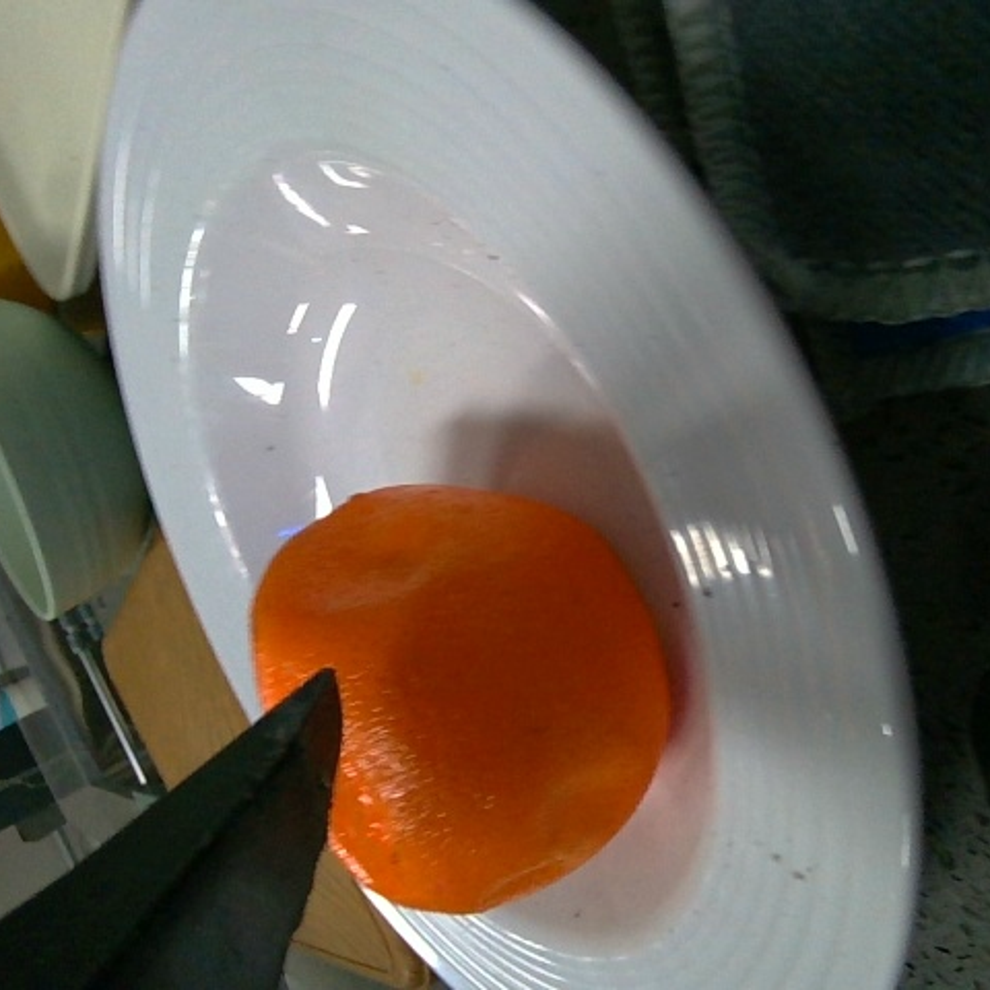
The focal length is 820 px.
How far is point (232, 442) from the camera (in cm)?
21.1
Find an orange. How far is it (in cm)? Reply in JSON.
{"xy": [483, 630], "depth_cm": 11.6}
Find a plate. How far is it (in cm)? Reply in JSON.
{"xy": [407, 252], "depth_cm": 15.2}
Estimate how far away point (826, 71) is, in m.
0.081
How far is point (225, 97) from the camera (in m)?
0.133
